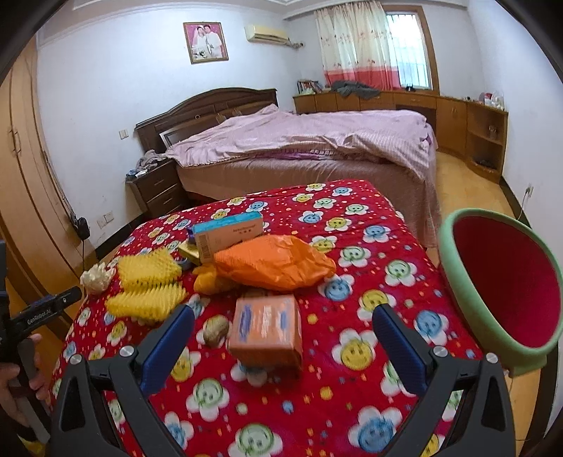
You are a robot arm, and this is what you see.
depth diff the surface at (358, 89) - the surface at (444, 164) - 0.57 m
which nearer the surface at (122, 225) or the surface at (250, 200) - the surface at (250, 200)
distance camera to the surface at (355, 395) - 0.13 m
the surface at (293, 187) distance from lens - 0.43 m
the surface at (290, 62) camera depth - 2.75 m
